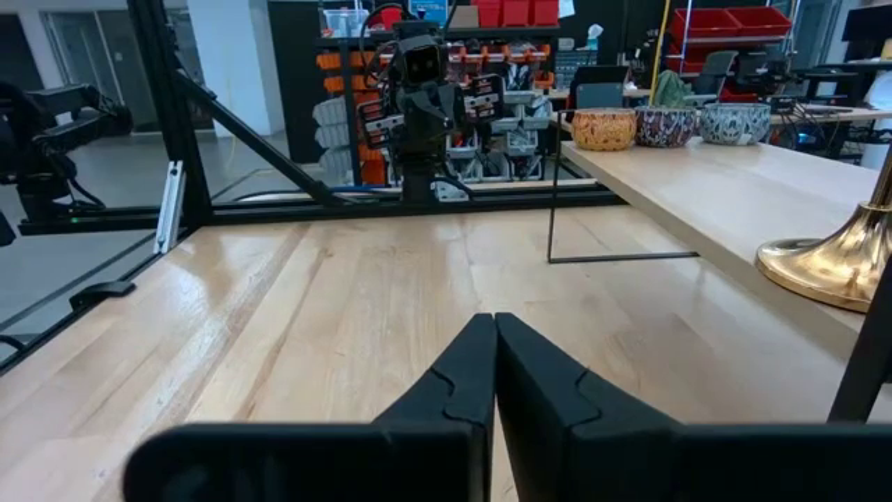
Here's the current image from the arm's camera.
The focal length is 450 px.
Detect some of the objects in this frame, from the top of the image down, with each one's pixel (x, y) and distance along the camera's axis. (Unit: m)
- red storage bin: [704, 23]; 4.205 m
- red storage bin: [697, 53]; 4.325 m
- blue patterned bowl: [719, 123]; 0.450 m
- black patterned bowl: [657, 126]; 0.441 m
- orange patterned bowl: [593, 128]; 0.437 m
- brass lamp base: [842, 269]; 0.165 m

